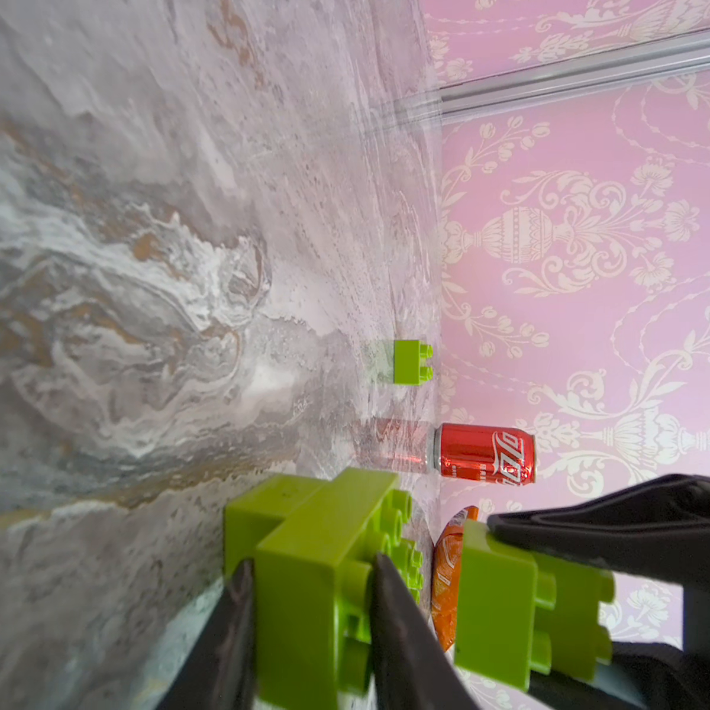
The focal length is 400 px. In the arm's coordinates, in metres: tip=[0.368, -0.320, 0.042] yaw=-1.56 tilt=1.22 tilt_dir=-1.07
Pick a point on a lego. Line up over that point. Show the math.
Lego: pixel (412, 351)
Where the gripper would land: (214, 550)
Offset right in the image ≈ 0.216 m
Offset up in the image ≈ 0.047 m
Image right, in the arm's axes = (cos(yaw), sin(yaw)) = (cos(-1.56), sin(-1.56)) = (0.011, -1.000)
Image up, in the arm's axes = (-sin(yaw), cos(yaw)) = (1.000, 0.011)
Move = offset right × image right + offset up × image up = 0.216 × (0.011, -1.000) + 0.047 × (1.000, 0.011) = (0.049, -0.215) m
Goal = tip + move = (0.368, -0.320) + (0.049, -0.215) = (0.417, -0.535) m
Length of the move = √(0.049² + (-0.215)²) = 0.221 m
Already lined up (within 0.02 m)? 0.221 ≥ 0.02, so no
